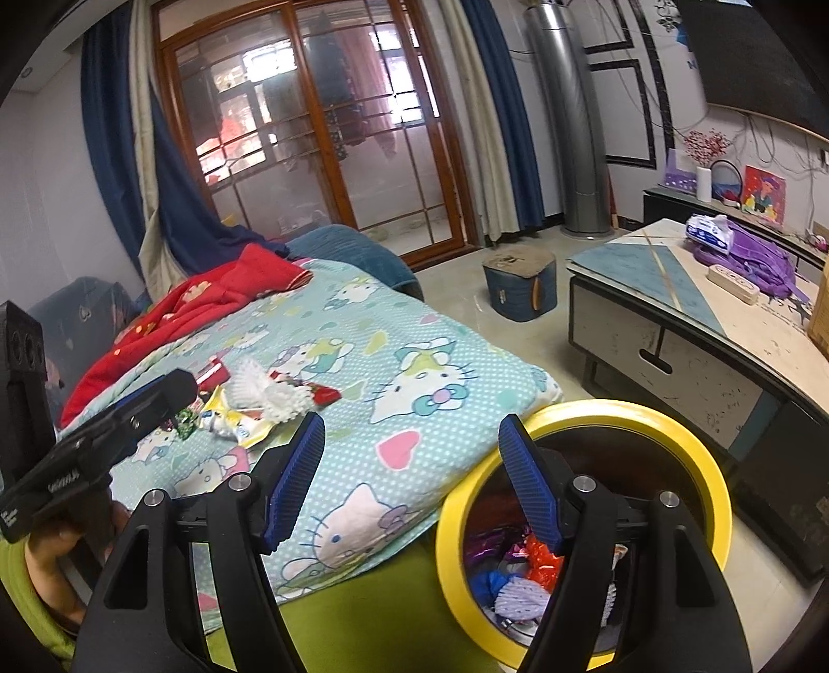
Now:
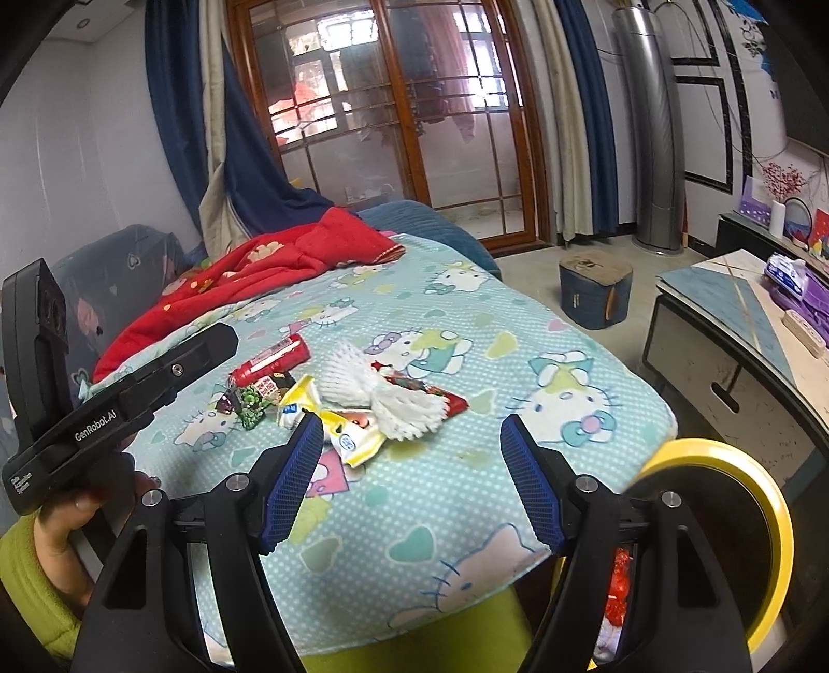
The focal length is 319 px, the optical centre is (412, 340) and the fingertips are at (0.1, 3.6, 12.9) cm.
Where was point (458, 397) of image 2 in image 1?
[333, 389]
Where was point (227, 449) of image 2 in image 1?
[169, 457]
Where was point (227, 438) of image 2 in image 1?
[169, 449]
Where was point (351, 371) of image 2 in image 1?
[251, 380]
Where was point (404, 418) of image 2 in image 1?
[280, 407]
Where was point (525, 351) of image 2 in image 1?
[393, 344]
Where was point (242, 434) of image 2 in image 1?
[180, 444]
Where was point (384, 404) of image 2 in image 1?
[269, 399]
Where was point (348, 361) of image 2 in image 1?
[249, 372]
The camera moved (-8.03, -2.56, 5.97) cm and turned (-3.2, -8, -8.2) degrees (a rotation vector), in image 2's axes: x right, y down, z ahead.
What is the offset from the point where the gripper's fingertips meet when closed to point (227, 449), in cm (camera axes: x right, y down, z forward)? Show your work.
Same point in image 1: (169, 457)
Lens distortion: too large to triangulate
Depth by eye ≈ 26.8 cm
Right of the camera ≈ -18.6 cm
Down from the camera ≈ 11.0 cm
From the fingertips = (right, down, depth) - fingertips = (-18.6, 11.0, 26.8) - (0.1, 3.6, 12.9) = (-18.7, 7.4, 13.9) cm
Is that point where the fingertips would close? no
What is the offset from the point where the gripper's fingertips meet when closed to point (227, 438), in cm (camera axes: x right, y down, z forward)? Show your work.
Same point in image 1: (169, 449)
Lens distortion: too large to triangulate
Depth by eye ≈ 28.2 cm
Right of the camera ≈ -19.4 cm
Down from the camera ≈ 10.3 cm
From the fingertips = (right, down, depth) - fingertips = (-19.4, 10.3, 28.2) - (0.1, 3.6, 12.9) = (-19.5, 6.7, 15.3) cm
Is that point where the fingertips would close? no
